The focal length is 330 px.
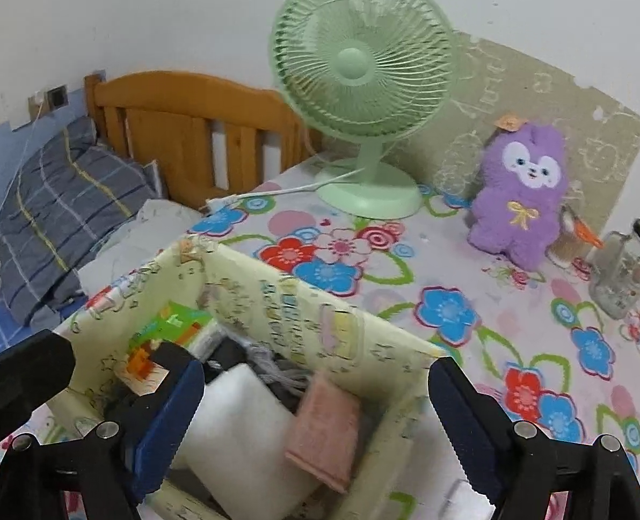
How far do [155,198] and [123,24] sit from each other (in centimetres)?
59.1

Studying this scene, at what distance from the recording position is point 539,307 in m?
0.352

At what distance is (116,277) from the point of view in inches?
16.70

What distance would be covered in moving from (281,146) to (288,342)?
50.1cm

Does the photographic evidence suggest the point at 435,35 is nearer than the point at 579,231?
Yes

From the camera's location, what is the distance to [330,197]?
476mm

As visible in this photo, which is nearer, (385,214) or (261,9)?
(385,214)

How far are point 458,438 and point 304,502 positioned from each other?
0.129 metres

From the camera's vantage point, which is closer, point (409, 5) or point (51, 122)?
point (409, 5)

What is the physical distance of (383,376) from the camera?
8.03 inches

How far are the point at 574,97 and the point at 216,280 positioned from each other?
55.4cm

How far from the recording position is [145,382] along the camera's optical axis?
0.561 feet

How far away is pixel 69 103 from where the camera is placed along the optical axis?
0.857 meters

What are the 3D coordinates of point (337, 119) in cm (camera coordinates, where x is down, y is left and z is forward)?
(-16.4, -2.1, 36.2)

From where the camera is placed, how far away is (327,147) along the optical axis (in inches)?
24.86

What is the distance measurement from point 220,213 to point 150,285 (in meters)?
0.243

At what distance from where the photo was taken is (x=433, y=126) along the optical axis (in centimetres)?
51.1

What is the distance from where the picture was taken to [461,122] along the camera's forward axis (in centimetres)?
48.0

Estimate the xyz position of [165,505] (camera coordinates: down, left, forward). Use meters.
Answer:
(0.101, 0.064, 0.097)

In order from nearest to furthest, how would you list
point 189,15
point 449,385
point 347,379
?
point 449,385
point 347,379
point 189,15

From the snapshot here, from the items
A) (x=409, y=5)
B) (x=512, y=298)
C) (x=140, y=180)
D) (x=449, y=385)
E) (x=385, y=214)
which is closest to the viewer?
(x=449, y=385)

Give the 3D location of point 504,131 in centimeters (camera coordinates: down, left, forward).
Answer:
(-19.3, -27.4, 41.0)

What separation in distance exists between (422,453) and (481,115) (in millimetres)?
489
